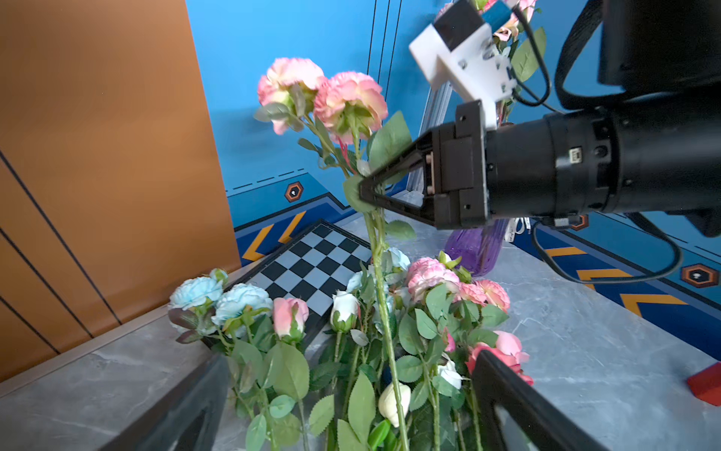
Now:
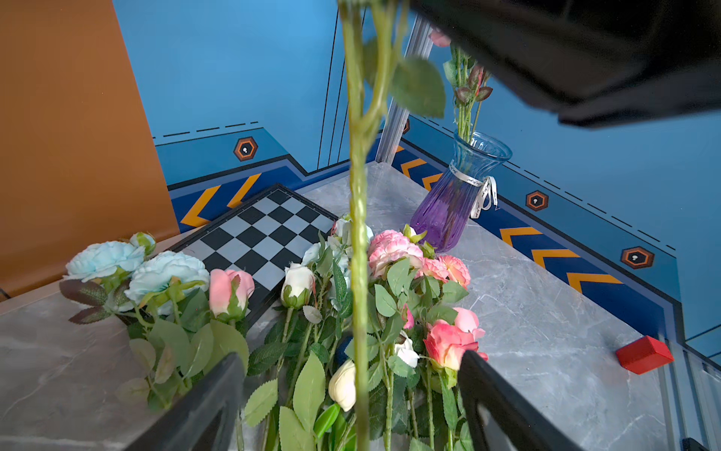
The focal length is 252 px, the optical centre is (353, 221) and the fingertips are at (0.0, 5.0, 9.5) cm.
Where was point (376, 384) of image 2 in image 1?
[422, 403]
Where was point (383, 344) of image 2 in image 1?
[426, 365]
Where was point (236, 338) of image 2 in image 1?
[298, 357]
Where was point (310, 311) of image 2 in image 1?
[357, 334]
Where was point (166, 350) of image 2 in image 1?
[247, 366]
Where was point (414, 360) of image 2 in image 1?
[457, 382]
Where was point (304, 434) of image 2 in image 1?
[360, 446]
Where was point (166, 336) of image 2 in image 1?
[245, 354]
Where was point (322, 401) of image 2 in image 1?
[373, 417]
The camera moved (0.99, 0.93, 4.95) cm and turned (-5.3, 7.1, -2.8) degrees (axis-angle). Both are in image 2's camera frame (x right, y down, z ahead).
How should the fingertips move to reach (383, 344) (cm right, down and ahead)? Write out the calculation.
Same point in image 1: (426, 365)
Lens distortion: small
Corrected for the turn = (426, 365) rotated by (5.3, -7.1, 2.8) degrees = (385, 335)
Disparity in y = 335 - 344 = -9 px, too small to triangulate
Depth by eye ~ 29.9 cm
Right of the camera ~ 3.6 cm
Down from the camera ~ 13.7 cm
From the fingertips = (right, down, depth) - fingertips = (3.6, 13.7, 29.9) - (0.0, 5.0, 9.5) = (3.6, 8.7, 20.4) cm
Is that point where the fingertips would close? no
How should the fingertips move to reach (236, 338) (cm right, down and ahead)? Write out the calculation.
Same point in image 1: (298, 357)
Lens distortion: small
Corrected for the turn = (298, 357) rotated by (5.3, -7.1, 2.8) degrees = (261, 329)
Disparity in x = 261 - 236 = 25 px
Pixels from centre = 261 - 353 = -92 px
Depth = (focal length * move right - pixels from centre * move ahead) / disparity = (252 * 0.99 - (-92) * 4.95) / 25 = (249.48 - (-455.4)) / 25 = 704.88 / 25 = 28.2 cm
Right of the camera ~ -13.0 cm
Down from the camera ~ 12.3 cm
From the fingertips = (right, down, depth) - fingertips = (-13.0, 12.3, 28.2) - (0.0, 5.0, 9.5) = (-13.0, 7.3, 18.7) cm
Is that point where the fingertips would close? no
